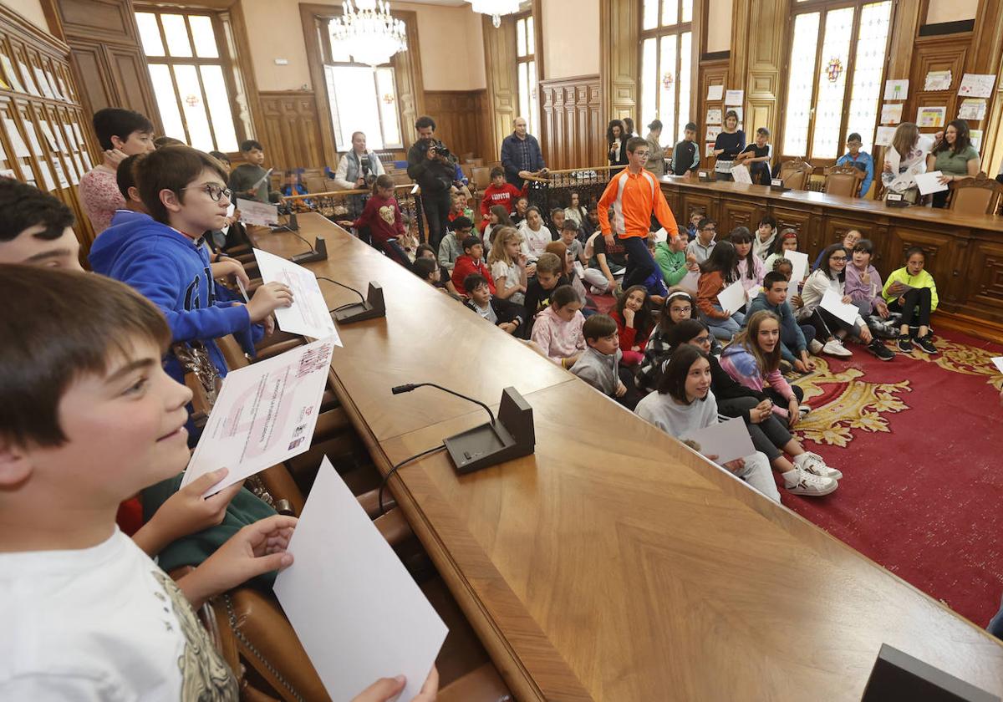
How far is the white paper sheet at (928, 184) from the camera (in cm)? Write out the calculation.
Opposite edges: (915, 183), (944, 176)
True size ≈ 24.6 cm
Size in the image = sqrt((944 - 915)^2 + (183 - 176)^2) = 30 px
Focal length ≈ 550 px
Depth = focal length * true size / size in the image = 550 * 24.6 / 30 = 451.0 cm
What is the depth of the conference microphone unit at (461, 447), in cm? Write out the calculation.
Opposite edges: (392, 393), (519, 393)
True size ≈ 27.6 cm
Size in the image = 519 - 392 = 127 px
Depth = focal length * true size / size in the image = 550 * 27.6 / 127 = 119.5 cm
